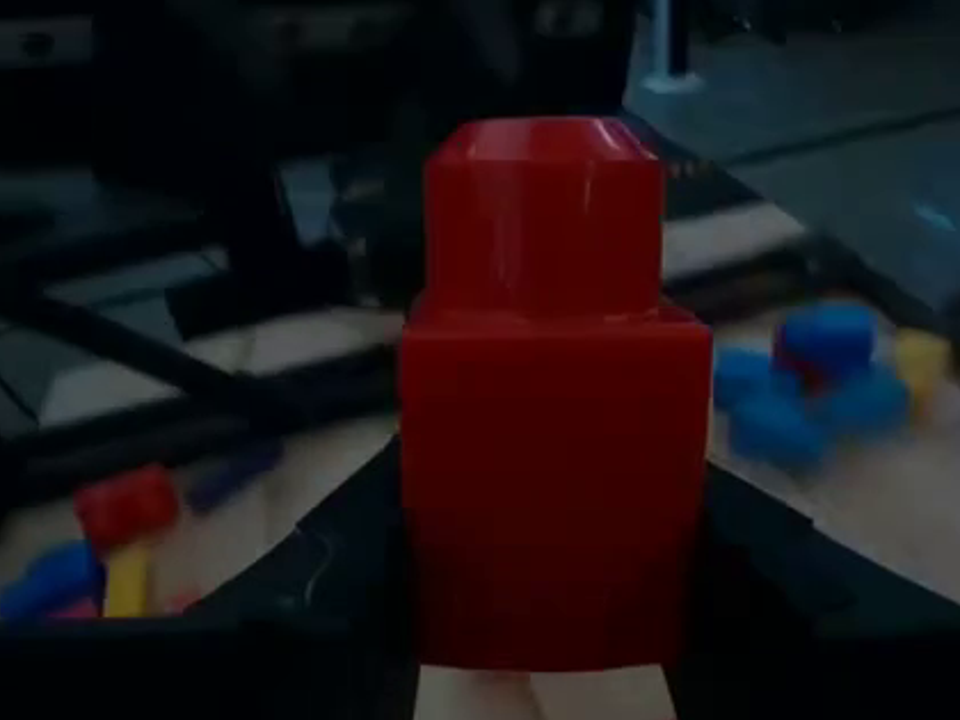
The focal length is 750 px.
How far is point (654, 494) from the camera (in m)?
0.077
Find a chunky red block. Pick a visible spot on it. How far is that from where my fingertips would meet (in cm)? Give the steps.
Where the fingertips would meet: at (536, 463), depth: about 10.9 cm
Chunky red block: at (547, 449), depth: about 7.5 cm
Forward = object depth - fingertip depth = 7.5 - 10.9 = -3.4 cm
Right of the fingertips: about -0.2 cm
Down from the fingertips: about -0.7 cm
Straight-line distance = sqrt(forward^2 + right^2 + down^2) = sqrt((-3.4)^2 + (-0.2)^2 + (-0.7)^2) = 3.5 cm
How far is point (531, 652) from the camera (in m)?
0.079
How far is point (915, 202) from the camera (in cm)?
287.1
